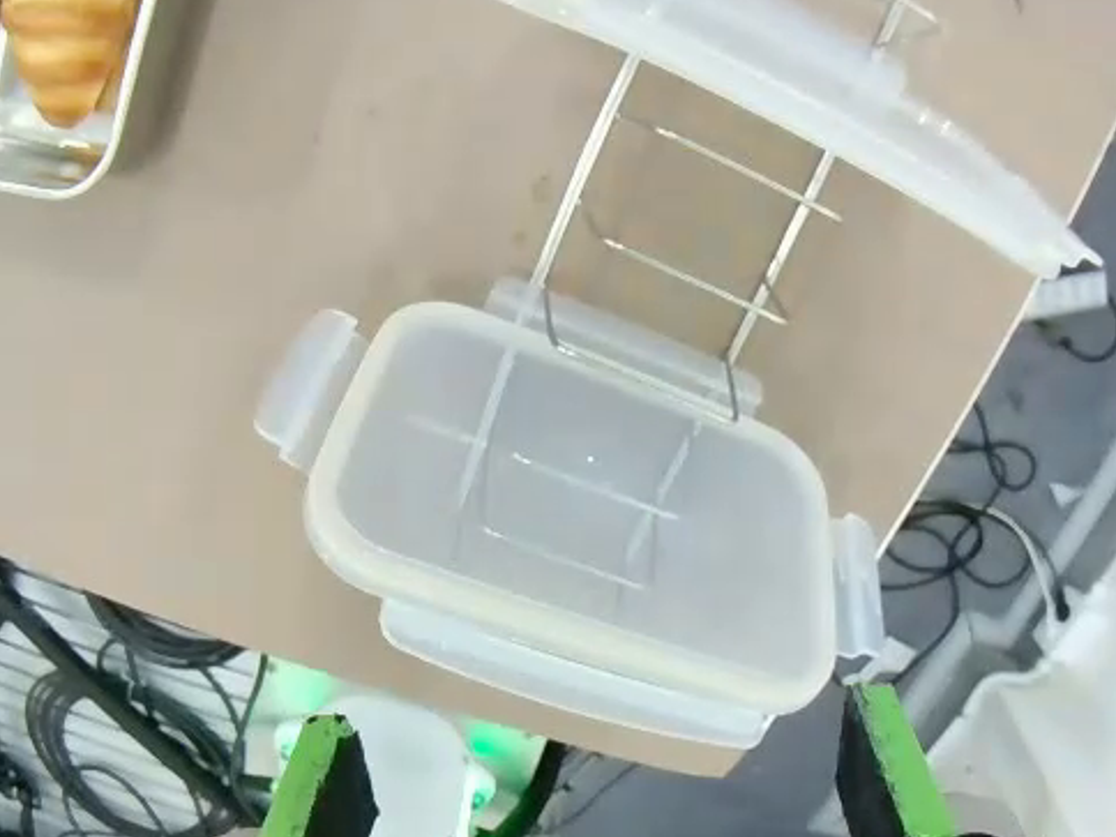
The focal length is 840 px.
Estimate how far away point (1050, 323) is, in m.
1.270
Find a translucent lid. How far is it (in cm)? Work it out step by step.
Location: (513, 487)
Edge pixels: (334, 420), (832, 594)
Size in pixels = sqrt((832 - 334)^2 + (594 - 420)^2) = 528 px
True size: about 18.3 cm
Depth = focal length * true size / size in pixels = 840 * 18.3 / 528 = 29.1 cm
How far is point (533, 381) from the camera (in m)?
0.306
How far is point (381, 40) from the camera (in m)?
0.288
